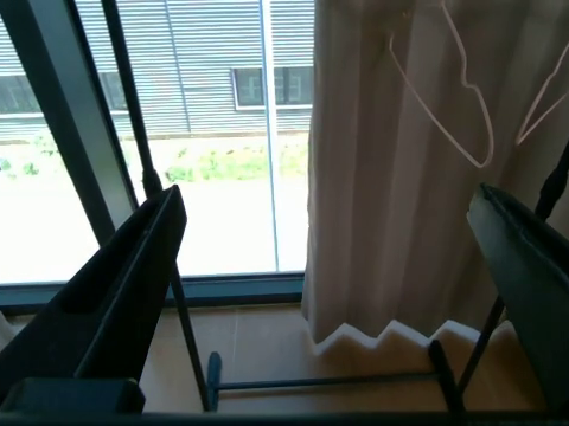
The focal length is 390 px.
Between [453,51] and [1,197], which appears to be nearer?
[453,51]

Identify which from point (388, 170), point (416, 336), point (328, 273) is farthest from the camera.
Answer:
point (416, 336)

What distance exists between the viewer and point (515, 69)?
81.0 centimetres

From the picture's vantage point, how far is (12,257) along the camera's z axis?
4.976 ft

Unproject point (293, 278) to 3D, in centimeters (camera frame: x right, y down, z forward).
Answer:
(3.7, 26.4, 156.5)

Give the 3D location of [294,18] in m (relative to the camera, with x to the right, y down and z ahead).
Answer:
(0.026, -0.500, 0.989)

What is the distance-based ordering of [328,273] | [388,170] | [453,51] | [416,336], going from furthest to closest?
[416,336] → [328,273] → [388,170] → [453,51]

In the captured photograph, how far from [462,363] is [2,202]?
1675 millimetres

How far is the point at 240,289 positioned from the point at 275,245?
9.10 inches

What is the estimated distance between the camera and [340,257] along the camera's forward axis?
1149mm

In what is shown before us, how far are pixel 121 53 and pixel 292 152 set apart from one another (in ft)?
2.274

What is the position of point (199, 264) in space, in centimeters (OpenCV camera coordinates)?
(-33.5, 20.4, 155.3)

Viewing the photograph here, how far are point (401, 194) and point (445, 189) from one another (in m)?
0.135

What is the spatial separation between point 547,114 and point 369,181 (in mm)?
428

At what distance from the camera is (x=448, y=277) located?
3.950 ft

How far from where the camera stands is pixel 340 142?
91.1 cm

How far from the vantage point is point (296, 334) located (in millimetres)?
1431

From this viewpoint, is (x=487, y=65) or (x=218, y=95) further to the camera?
(x=218, y=95)

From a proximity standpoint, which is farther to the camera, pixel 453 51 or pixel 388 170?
pixel 388 170

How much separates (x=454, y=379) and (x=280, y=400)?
0.585 m

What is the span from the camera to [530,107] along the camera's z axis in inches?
33.42

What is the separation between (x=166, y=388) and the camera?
1.301 m

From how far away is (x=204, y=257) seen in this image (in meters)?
1.530
